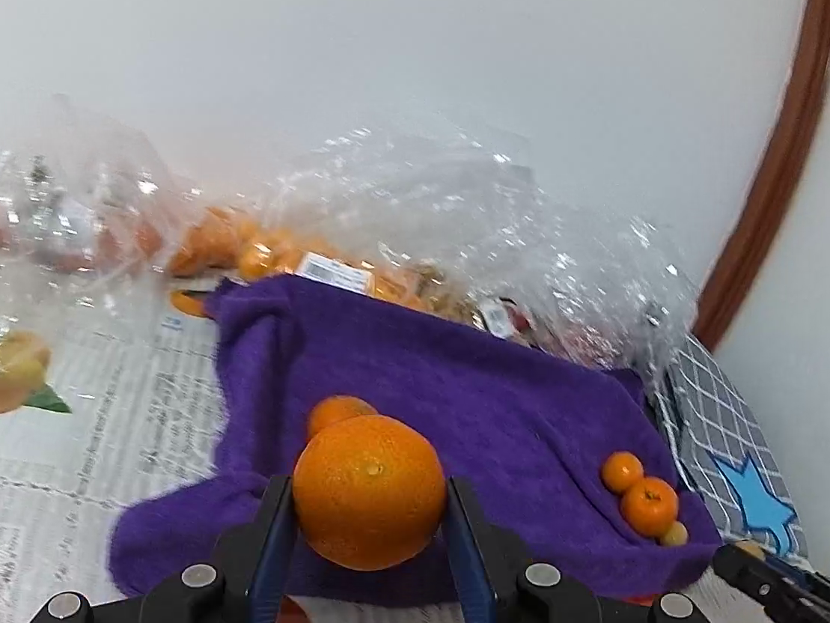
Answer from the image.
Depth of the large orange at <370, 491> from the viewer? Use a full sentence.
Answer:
Along the camera's viewing axis, the large orange at <370, 491> is 10.7 cm out.
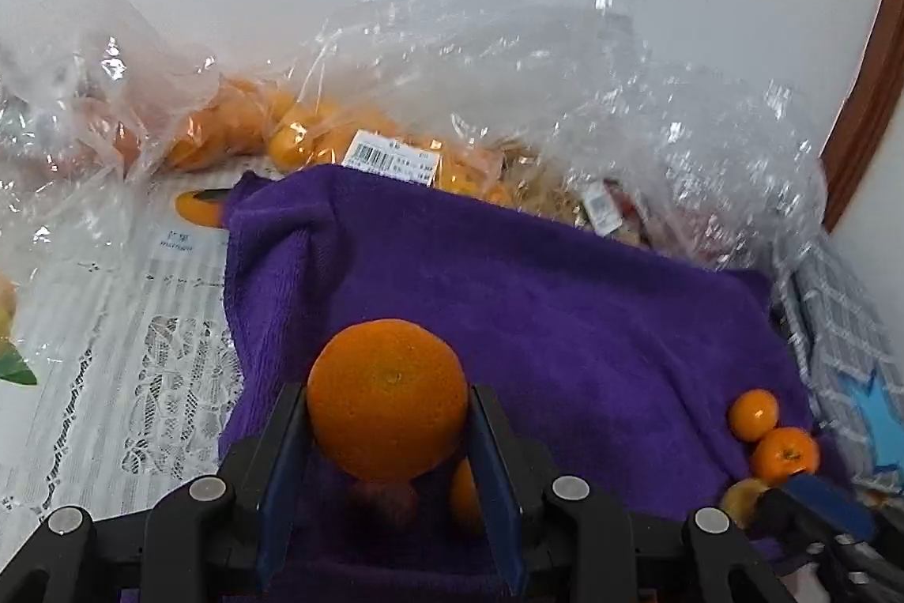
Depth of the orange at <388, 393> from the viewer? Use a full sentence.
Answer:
Along the camera's viewing axis, the orange at <388, 393> is 10.9 cm out.
